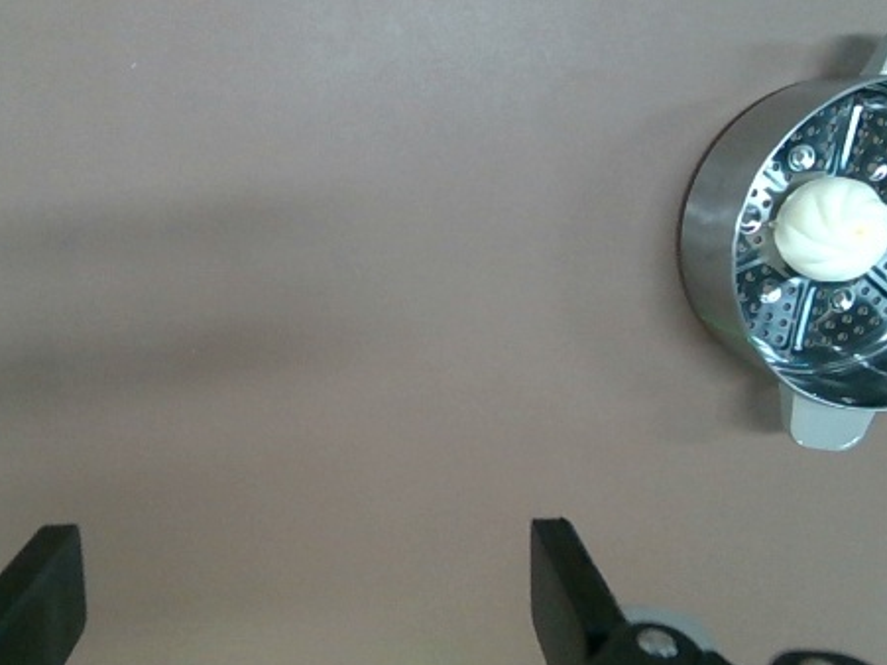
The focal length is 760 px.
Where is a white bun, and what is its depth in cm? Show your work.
Pixel: (828, 227)
Endpoints: (830, 176), (830, 280)
Apparent size = 280 - 176 = 104 px
True size: about 7.7 cm
Distance from the camera = focal length * true size / apparent size = 760 * 7.7 / 104 = 56.3 cm
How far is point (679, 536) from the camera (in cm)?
63.7
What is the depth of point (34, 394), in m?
0.582
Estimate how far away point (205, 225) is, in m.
0.564
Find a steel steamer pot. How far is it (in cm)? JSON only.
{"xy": [720, 250], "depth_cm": 53.3}
